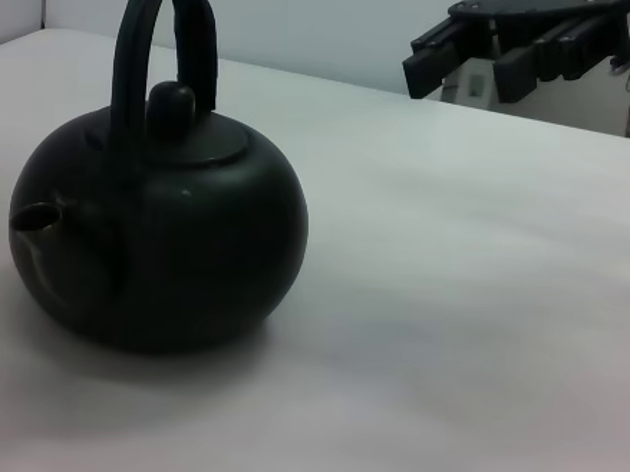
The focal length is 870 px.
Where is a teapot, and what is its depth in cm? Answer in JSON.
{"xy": [161, 224], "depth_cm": 33.7}
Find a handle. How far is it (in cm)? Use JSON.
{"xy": [195, 26], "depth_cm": 39.6}
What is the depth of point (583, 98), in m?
1.95
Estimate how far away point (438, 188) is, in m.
0.59
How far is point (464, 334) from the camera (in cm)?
41.8
